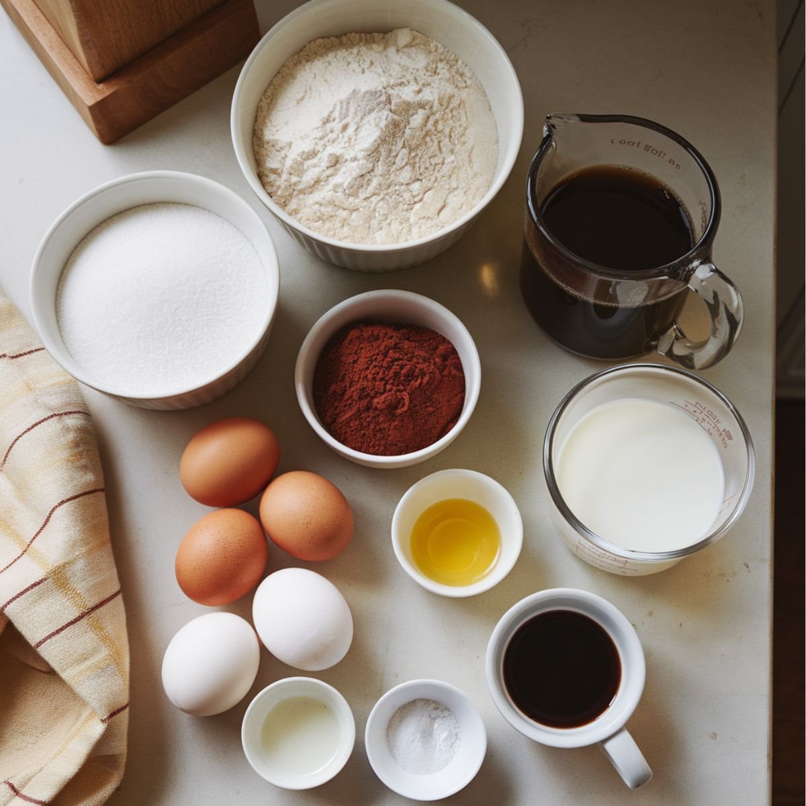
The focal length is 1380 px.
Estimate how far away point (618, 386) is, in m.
0.716
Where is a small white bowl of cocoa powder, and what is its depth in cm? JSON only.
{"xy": [387, 378], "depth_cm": 70.4}
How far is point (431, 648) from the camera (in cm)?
71.7
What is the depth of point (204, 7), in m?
0.737
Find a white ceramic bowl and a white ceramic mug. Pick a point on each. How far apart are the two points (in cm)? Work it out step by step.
White ceramic bowl: pixel (115, 205), depth ≈ 72.2 cm
White ceramic mug: pixel (620, 702), depth ≈ 68.3 cm
Gap in the image plane ≈ 36.1 cm
Depth gap = 72.2 − 68.3 = 3.9 cm
Straight-line distance = √(gap in the image plane² + depth gap²) = √(36.1² + 3.9²) = 36.3 cm
